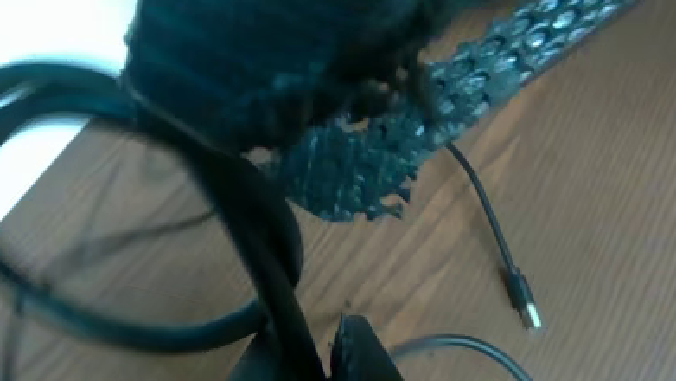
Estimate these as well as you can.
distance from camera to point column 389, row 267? It's 0.373 m away.
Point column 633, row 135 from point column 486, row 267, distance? Straight line: 0.134 m.
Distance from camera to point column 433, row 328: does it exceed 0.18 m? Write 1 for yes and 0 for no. 1
